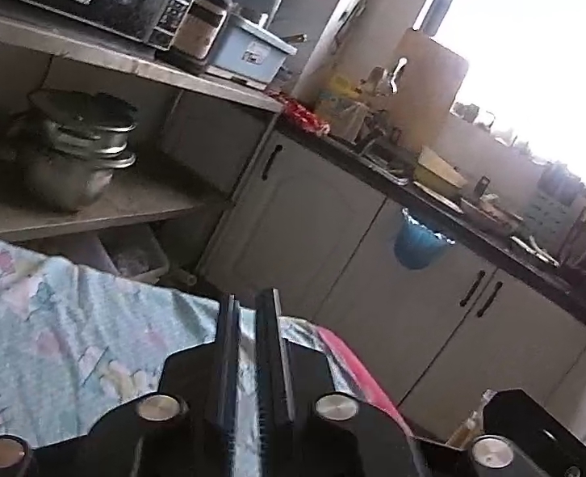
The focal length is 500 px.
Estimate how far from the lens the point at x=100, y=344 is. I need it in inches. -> 17.5 in
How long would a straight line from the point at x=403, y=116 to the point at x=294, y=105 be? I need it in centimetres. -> 57.3 cm
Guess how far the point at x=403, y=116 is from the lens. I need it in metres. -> 1.890 m
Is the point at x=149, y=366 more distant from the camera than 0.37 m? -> Yes
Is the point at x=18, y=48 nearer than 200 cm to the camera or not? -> Yes
